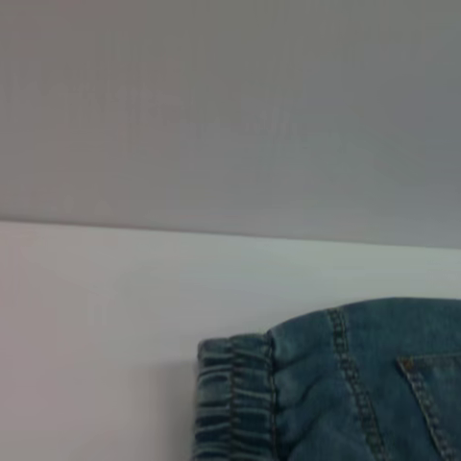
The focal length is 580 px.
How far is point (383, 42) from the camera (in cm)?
37.6
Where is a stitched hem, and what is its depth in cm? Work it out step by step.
Position in the image: (235, 386)
Opposite edges: (197, 398), (275, 398)
Apparent size = 275 - 197 = 78 px
Real size ~ 4.1 cm
Depth = focal length * real size / apparent size = 580 * 4.1 / 78 = 30.5 cm
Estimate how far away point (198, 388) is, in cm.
32.1
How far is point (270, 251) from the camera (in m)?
0.45
